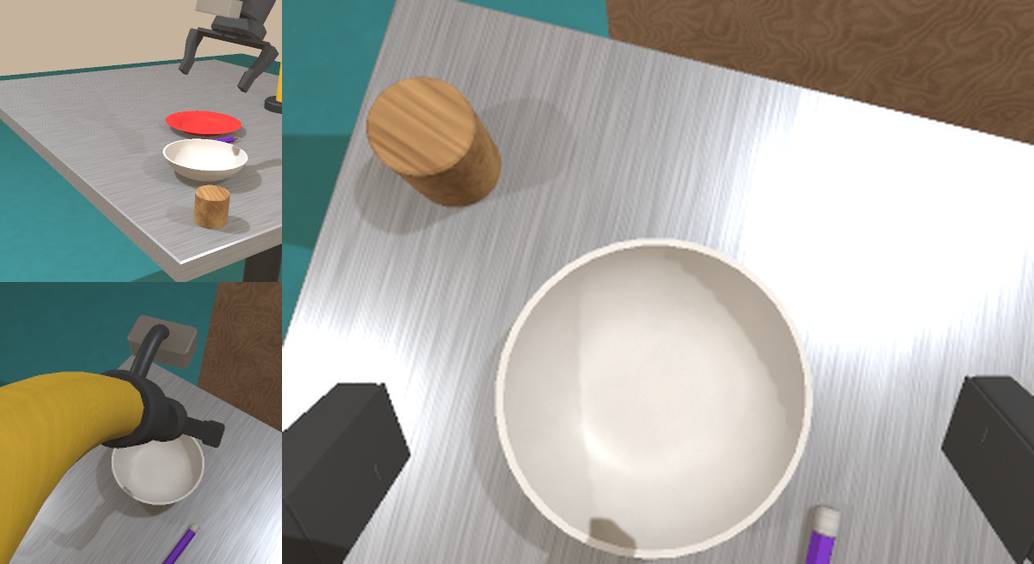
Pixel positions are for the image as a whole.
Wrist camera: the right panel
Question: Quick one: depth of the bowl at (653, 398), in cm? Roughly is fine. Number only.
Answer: 22

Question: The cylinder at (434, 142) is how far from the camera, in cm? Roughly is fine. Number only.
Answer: 21

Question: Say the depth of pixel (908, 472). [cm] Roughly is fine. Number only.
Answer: 22

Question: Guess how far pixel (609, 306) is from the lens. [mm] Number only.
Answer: 224

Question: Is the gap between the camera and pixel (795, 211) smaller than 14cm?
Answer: No.

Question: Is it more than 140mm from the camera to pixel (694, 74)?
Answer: Yes.

